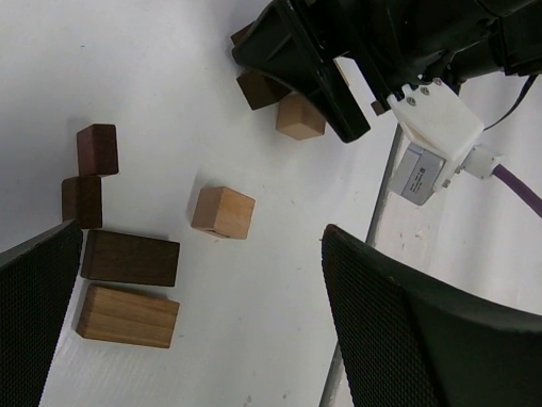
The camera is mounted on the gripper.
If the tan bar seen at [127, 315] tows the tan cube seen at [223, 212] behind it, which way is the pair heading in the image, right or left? left
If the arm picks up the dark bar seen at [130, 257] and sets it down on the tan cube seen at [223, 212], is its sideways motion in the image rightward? yes
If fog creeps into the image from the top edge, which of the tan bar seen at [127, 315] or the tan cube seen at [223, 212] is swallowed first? the tan cube
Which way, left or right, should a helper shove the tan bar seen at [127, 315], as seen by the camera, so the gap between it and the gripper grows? left
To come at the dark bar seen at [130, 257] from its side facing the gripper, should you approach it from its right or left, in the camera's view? right
